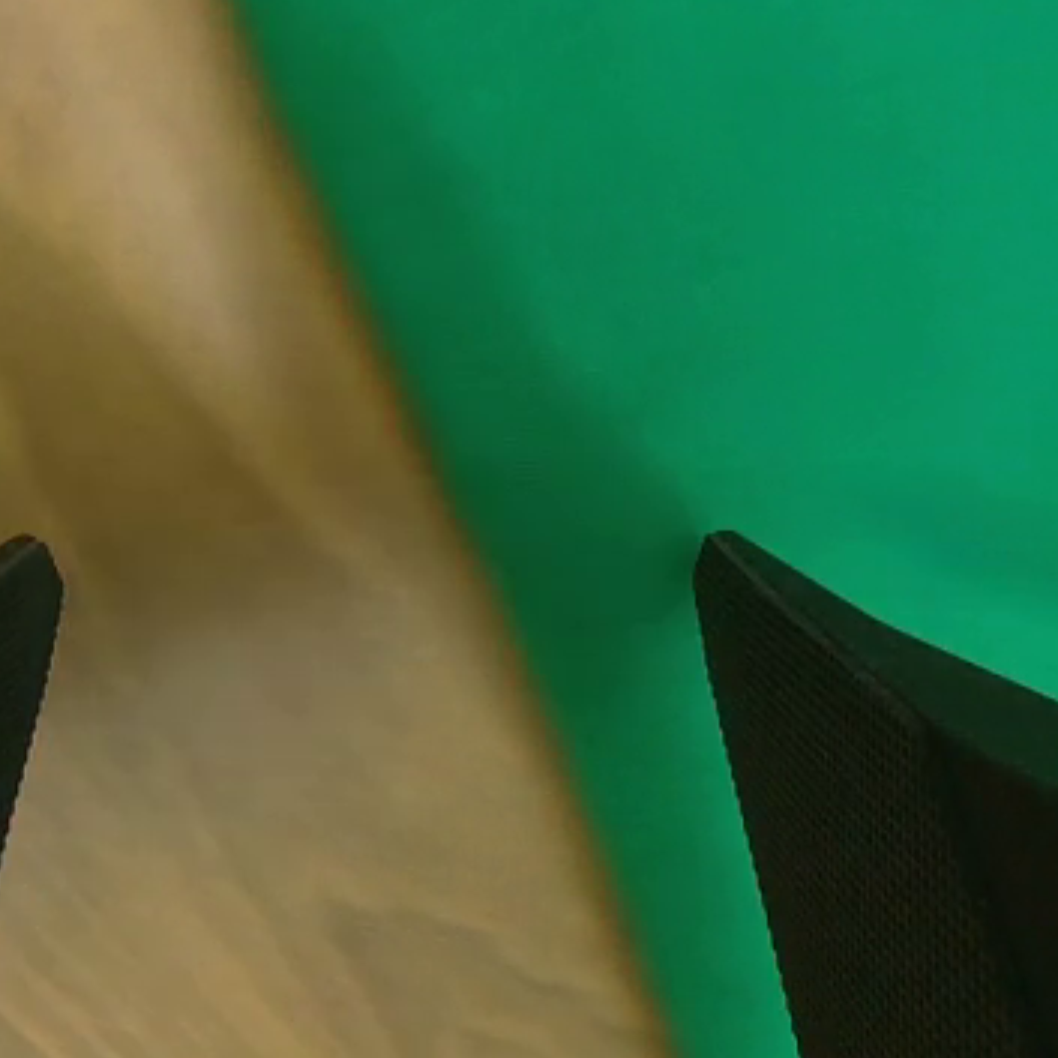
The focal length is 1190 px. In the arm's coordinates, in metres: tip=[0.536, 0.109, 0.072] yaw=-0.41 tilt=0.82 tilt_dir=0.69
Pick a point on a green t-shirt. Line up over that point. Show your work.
Green t-shirt: at (831, 130)
Spot straight below the gripper: (269, 495)
Error right in the image ~ 0.082 m
Error up in the image ~ 0.054 m
Image right, in the arm's axes = (cos(yaw), sin(yaw)) = (cos(-0.41), sin(-0.41)) = (0.917, -0.399)
Image up, in the arm's axes = (-sin(yaw), cos(yaw)) = (0.399, 0.917)
Move = error right * image right + error up * image up = 0.082 * (0.917, -0.399) + 0.054 * (0.399, 0.917) = (0.097, 0.017) m
Target = tip + move = (0.536, 0.109) + (0.097, 0.017) = (0.633, 0.126) m
Length of the move = sqrt(0.097**2 + 0.017**2) = 0.098 m
Lined up before moving (within 0.02 m)? 0.098 >= 0.02, so no
